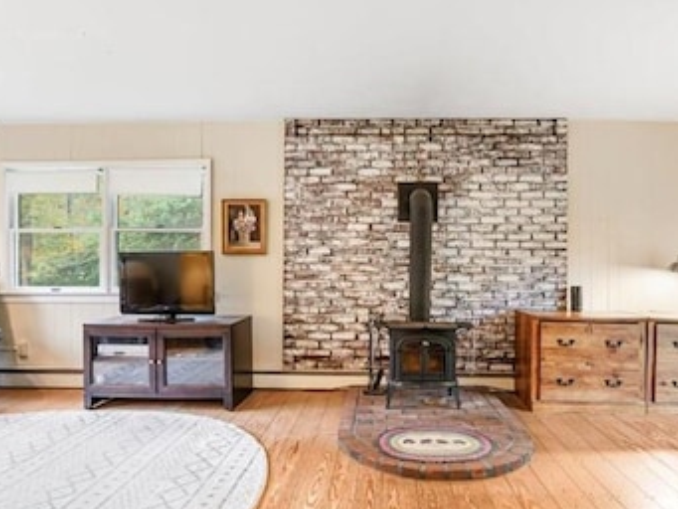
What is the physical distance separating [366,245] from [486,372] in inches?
62.3

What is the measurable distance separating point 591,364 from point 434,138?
2.34 metres

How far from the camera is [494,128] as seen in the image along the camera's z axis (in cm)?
450

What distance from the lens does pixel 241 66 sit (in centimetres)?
348

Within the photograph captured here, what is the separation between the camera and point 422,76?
11.5 ft

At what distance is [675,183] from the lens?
439 centimetres

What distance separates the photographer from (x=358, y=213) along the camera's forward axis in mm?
4585

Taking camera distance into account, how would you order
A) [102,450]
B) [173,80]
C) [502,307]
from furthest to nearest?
1. [502,307]
2. [173,80]
3. [102,450]

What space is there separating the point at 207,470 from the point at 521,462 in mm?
1808

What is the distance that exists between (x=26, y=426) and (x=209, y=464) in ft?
5.42

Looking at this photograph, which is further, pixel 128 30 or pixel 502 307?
pixel 502 307

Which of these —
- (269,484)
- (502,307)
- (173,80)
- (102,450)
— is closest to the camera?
(269,484)

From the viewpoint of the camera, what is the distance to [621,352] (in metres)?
3.78

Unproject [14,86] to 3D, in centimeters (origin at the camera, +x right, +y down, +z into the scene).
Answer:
(-237, -123, 395)

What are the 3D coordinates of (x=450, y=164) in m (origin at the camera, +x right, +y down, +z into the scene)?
(1.03, -0.81, 4.53)

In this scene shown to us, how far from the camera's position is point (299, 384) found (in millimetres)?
4613

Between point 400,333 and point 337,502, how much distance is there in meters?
1.74

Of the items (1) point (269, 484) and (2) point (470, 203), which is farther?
(2) point (470, 203)

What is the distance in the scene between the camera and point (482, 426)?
3.45 m

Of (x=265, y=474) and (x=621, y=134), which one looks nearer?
(x=265, y=474)

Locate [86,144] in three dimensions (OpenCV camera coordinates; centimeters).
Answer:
(-233, -102, 493)

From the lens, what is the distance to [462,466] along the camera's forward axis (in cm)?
273

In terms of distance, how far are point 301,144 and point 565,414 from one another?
321 cm
